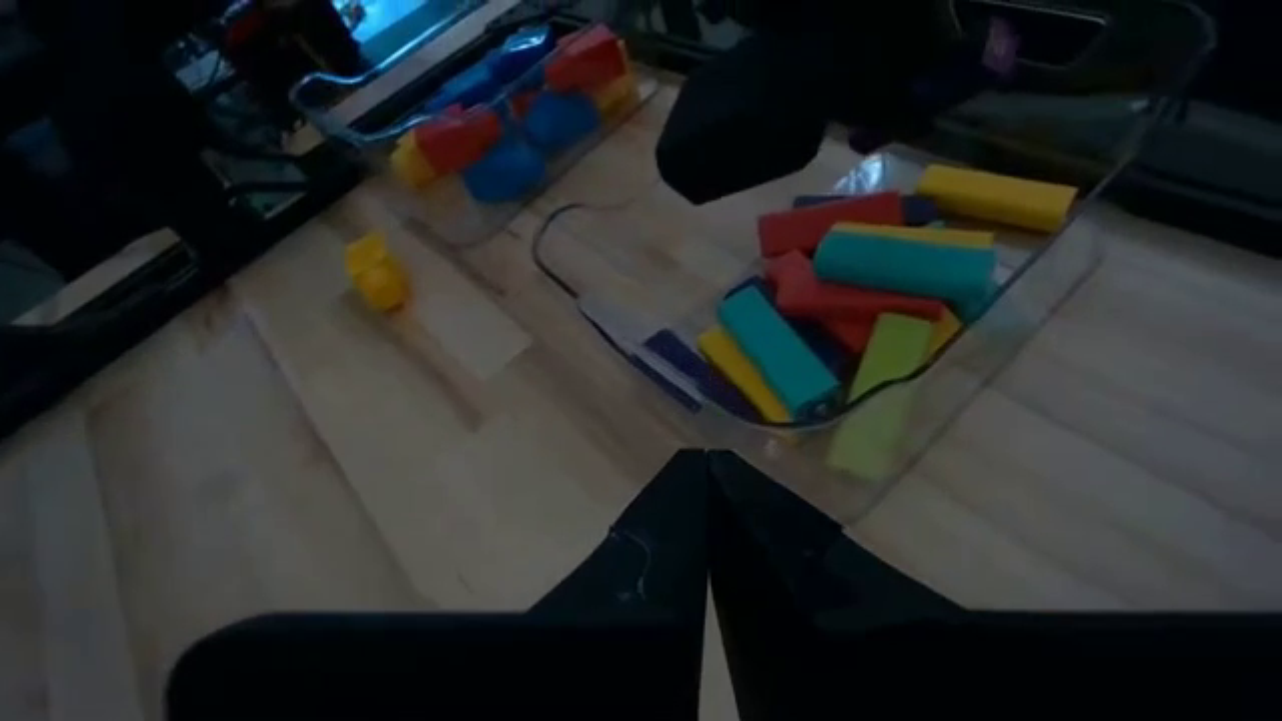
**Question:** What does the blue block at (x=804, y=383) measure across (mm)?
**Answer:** Maybe 23 millimetres.

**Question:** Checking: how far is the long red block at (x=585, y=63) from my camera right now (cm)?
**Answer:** It's 48.9 centimetres away.

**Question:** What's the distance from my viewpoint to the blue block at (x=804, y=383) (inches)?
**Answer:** 11.3 inches, roughly.

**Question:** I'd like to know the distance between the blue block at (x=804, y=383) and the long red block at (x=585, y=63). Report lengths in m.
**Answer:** Just about 0.332 metres.

